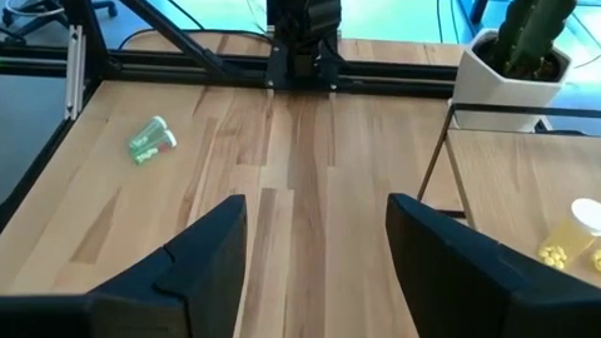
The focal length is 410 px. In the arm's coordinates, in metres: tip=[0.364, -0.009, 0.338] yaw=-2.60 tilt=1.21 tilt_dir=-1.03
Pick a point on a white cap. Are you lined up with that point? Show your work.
White cap: at (592, 214)
Spot straight below the gripper: below the image
Offset right in the image ≈ 0.204 m
Offset up in the image ≈ 0.105 m
Image right, in the arm's axes = (cos(yaw), sin(yaw)) = (cos(-2.60), sin(-2.60)) = (-0.857, -0.516)
Image up, in the arm's axes = (-sin(yaw), cos(yaw)) = (0.516, -0.857)
Move = offset right * image right + offset up * image up = 0.204 * (-0.857, -0.516) + 0.105 * (0.516, -0.857) = (-0.121, -0.195) m
Target = tip + move = (0.364, -0.009) + (-0.121, -0.195) = (0.243, -0.204) m
Length of the move = sqrt((-0.121)^2 + (-0.195)^2) = 0.229 m
Lined up (within 0.02 m)? 0.229 >= 0.02, so no
